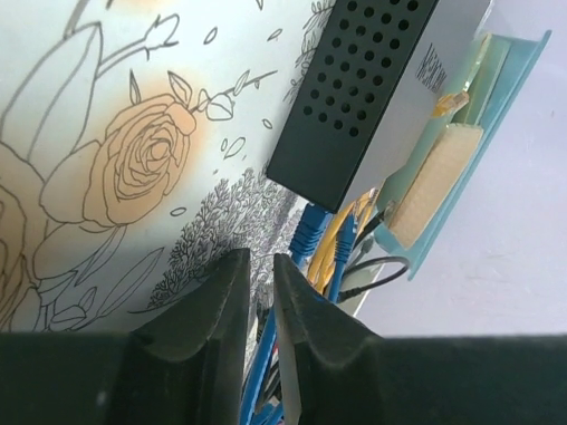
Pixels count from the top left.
Prompt: Check: the point at x=387, y=193 nearer than 100 cm to camera? Yes or no?
Response: yes

Prompt: Check: the point at x=13, y=325 nearer than 5 cm to camera? Yes or no?
Response: no

Prompt: Check: the point at x=199, y=77 nearer than 4 cm to camera? Yes or no?
Response: no

Prompt: Check: the point at x=549, y=136 nearer than 43 cm to camera? Yes or no?
Response: no

